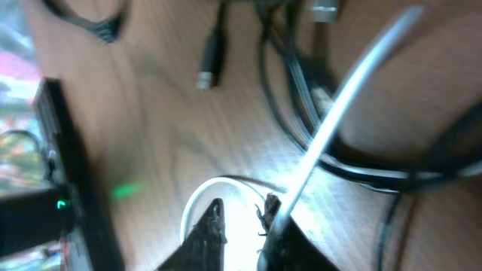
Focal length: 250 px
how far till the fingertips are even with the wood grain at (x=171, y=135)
4.9 inches more.
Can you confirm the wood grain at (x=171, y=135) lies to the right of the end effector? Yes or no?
no
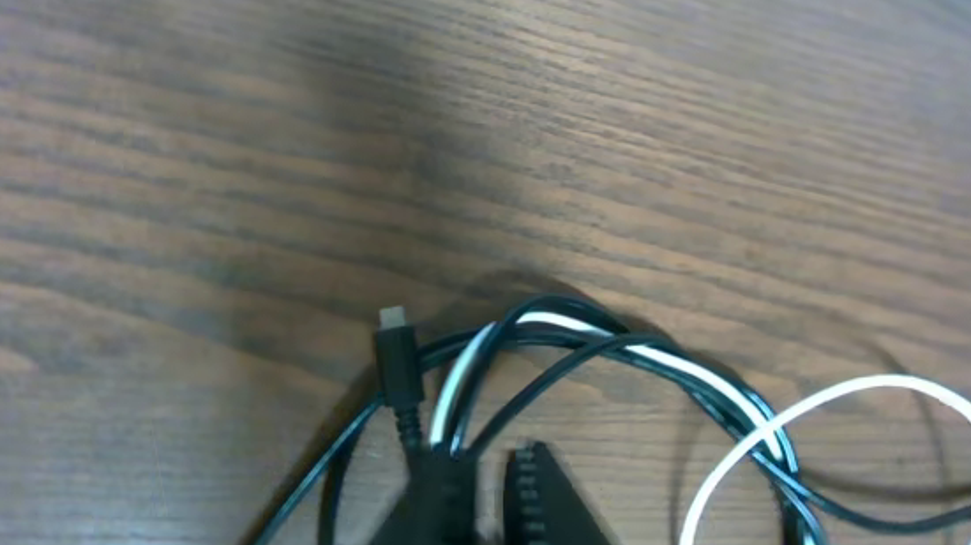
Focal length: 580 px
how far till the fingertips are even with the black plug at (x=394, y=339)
2.7 inches more.
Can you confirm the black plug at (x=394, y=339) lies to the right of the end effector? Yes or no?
no
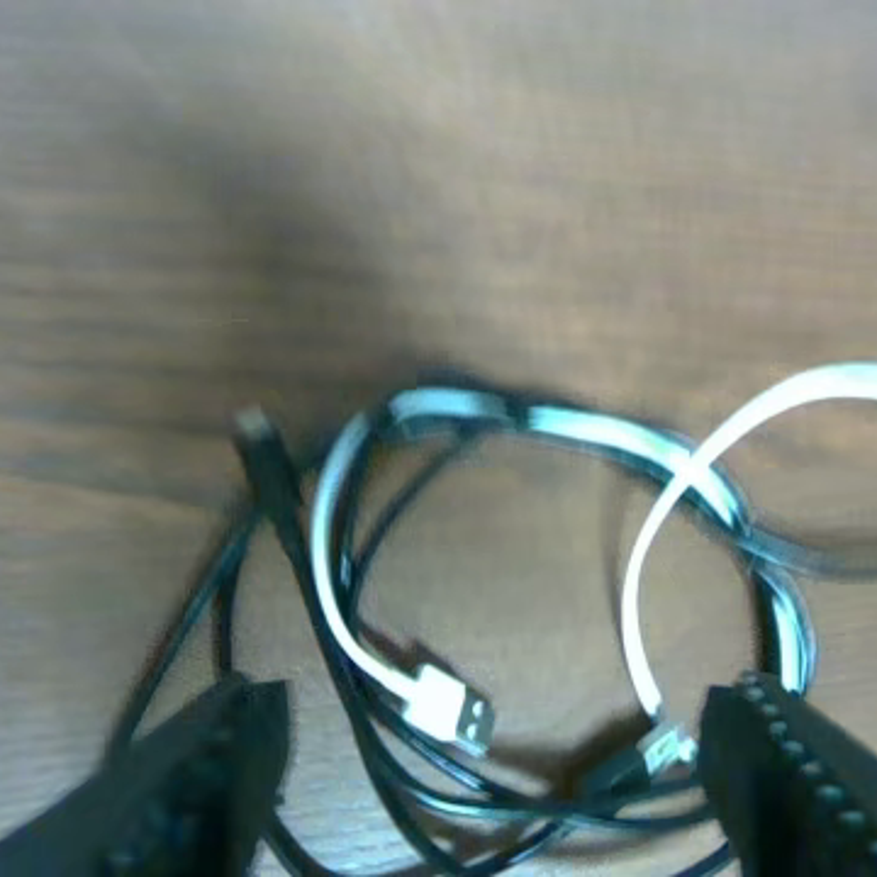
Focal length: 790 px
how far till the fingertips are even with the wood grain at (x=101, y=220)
6.0 inches more.
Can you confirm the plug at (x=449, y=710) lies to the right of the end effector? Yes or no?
no
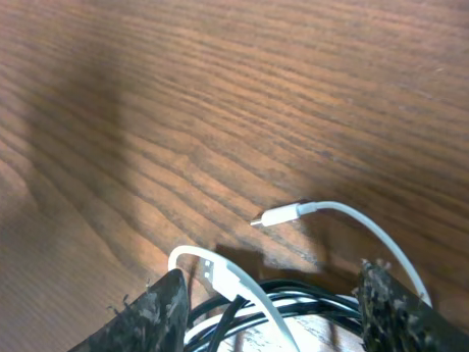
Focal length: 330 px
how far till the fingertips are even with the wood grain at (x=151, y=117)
4.8 inches more.
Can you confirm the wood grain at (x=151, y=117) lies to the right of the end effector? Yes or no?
no
